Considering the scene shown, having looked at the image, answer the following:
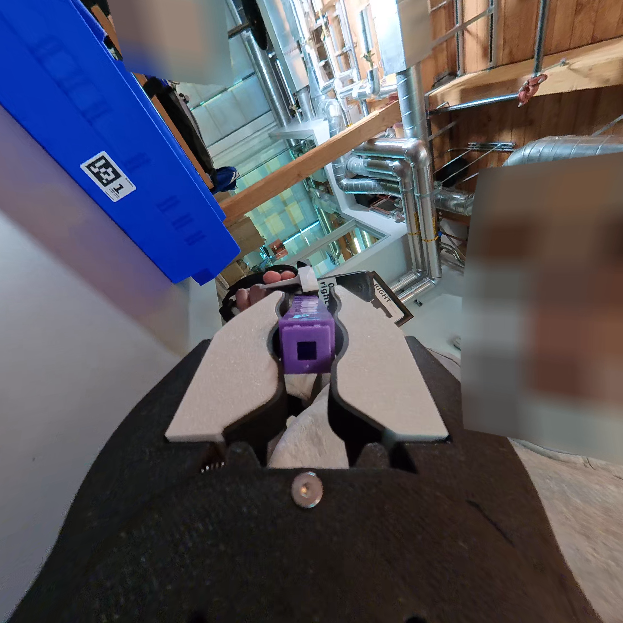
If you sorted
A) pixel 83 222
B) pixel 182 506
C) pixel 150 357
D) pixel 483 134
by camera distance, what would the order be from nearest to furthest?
pixel 182 506 < pixel 150 357 < pixel 83 222 < pixel 483 134

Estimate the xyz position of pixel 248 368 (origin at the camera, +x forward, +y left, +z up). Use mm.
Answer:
(82, 20, -18)

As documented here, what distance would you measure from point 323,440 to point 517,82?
2.849m

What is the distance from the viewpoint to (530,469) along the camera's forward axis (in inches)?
11.18

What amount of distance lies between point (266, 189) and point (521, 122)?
2.465 meters

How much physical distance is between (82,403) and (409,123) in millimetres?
3159

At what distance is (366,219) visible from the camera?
161.97 inches

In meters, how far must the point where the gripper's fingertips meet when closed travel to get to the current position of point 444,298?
3.500

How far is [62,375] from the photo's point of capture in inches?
5.58

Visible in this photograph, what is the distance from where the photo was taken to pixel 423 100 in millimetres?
2373

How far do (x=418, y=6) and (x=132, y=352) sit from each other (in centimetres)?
303.7

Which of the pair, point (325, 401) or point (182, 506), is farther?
point (325, 401)

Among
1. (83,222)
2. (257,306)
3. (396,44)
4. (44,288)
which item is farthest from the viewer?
(396,44)

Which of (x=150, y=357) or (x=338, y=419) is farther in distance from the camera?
(x=150, y=357)

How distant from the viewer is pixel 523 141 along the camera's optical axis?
8.109 feet

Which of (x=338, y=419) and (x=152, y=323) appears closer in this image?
(x=338, y=419)

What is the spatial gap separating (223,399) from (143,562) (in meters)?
0.034

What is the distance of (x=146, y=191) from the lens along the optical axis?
0.955 ft

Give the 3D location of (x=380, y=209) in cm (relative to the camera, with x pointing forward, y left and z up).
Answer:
(397.8, -104.4, 155.3)

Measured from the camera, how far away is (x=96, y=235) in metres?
0.251

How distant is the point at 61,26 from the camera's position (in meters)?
0.212

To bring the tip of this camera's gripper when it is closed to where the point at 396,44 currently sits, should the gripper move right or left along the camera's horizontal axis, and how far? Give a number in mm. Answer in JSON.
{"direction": "right", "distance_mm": 678}

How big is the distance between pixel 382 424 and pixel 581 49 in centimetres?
307.1

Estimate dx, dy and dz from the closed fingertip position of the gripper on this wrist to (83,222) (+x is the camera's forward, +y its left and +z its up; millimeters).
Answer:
(100, 212, 74)

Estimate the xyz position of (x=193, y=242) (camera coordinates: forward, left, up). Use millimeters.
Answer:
(334, 151, 88)

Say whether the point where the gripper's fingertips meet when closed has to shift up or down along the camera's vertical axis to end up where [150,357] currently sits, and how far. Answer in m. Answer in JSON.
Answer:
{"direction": "down", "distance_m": 0.048}

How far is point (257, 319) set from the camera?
0.103m
